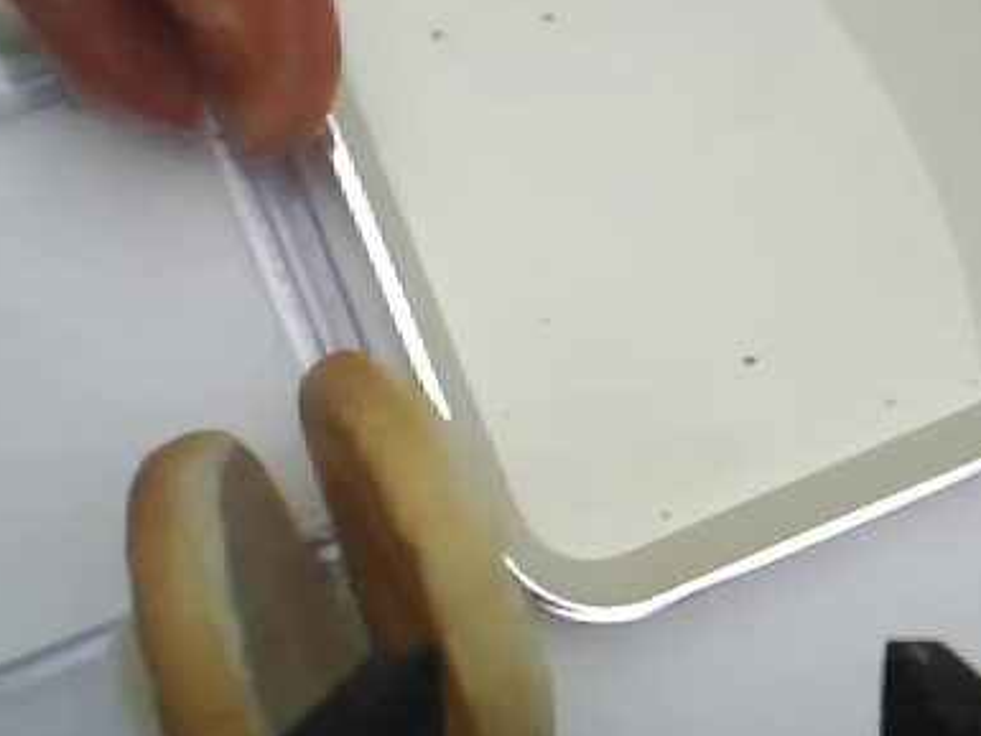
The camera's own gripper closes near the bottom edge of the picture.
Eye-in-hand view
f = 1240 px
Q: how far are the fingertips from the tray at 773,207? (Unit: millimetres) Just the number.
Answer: 194
